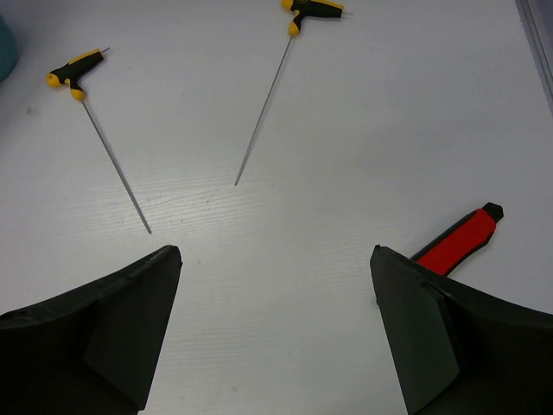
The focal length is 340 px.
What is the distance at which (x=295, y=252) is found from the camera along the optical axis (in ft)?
1.166

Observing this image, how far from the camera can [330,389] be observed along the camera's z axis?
322 mm

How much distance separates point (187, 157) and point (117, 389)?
1.064 feet

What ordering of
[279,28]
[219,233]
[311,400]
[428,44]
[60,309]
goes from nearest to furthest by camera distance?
1. [60,309]
2. [311,400]
3. [219,233]
4. [428,44]
5. [279,28]

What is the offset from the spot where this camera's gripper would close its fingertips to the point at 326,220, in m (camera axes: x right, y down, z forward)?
(0.055, -0.006, 0.211)

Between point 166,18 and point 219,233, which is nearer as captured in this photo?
point 219,233

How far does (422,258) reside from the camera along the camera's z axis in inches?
12.81

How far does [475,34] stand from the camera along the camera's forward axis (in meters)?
0.391

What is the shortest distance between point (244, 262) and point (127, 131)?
8.45 inches

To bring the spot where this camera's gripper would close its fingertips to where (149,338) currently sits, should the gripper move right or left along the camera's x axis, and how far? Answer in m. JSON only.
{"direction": "left", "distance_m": 0.042}

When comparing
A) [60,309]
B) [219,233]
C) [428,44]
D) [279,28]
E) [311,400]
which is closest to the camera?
[60,309]

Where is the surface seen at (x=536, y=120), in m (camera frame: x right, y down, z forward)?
(0.282, -0.092, 0.361)

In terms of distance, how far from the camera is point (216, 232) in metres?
0.370

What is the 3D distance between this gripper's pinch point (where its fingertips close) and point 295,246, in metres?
0.210

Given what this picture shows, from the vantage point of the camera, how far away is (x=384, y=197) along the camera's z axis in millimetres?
359

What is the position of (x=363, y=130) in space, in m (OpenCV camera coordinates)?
(0.100, -0.084, 0.378)

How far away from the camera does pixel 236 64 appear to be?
1.363 ft

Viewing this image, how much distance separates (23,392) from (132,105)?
411 mm

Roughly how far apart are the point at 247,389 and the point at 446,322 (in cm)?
29.8

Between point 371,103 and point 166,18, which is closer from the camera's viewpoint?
point 371,103

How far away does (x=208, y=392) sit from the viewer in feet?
1.092

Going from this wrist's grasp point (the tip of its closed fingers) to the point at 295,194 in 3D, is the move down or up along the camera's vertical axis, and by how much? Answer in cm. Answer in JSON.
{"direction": "up", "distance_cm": 3.4}

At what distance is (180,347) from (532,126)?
438 millimetres

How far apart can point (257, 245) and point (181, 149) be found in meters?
0.146

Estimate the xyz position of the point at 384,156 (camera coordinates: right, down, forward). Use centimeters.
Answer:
(12.1, -5.4, 36.9)

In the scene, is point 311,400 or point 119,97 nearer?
point 311,400

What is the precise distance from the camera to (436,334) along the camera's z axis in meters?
0.087
